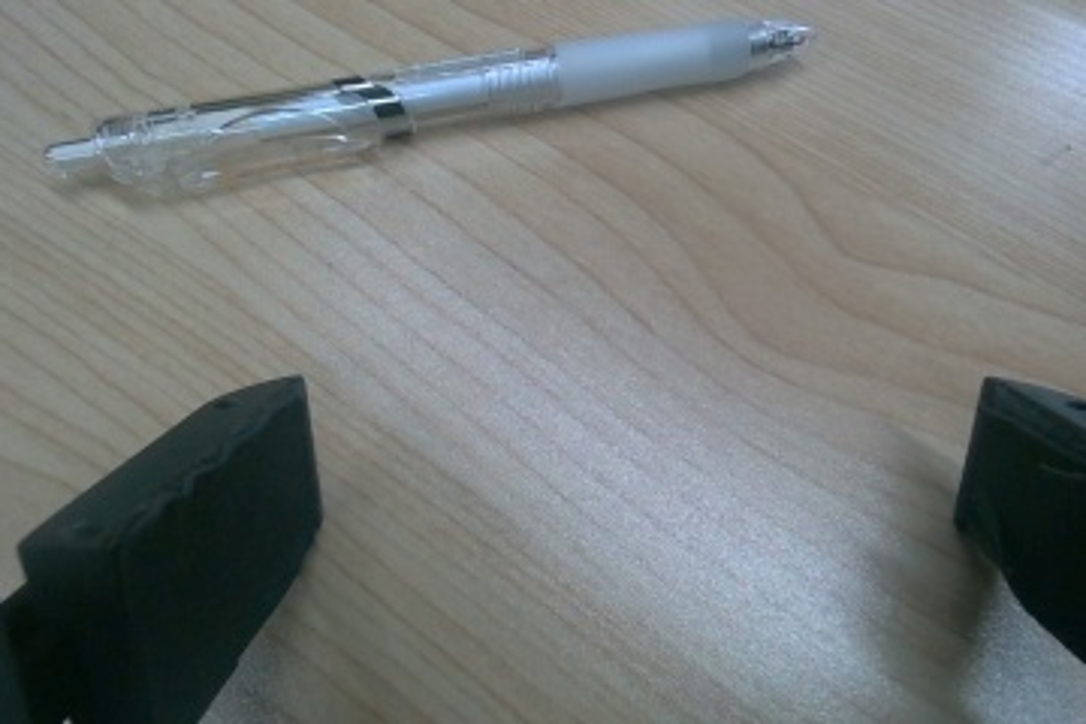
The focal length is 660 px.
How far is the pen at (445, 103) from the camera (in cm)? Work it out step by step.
Physical size ≈ 14.8 cm
Endpoints: (51, 171), (803, 43)
Size in the image = √((803 - 51)² + (171 - 43)²) = 763 px
Depth = focal length · physical size / size in the image = 660 · 14.8 / 763 = 12.8 cm
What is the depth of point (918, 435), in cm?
10.3
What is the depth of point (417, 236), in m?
0.12
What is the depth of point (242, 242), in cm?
11.9
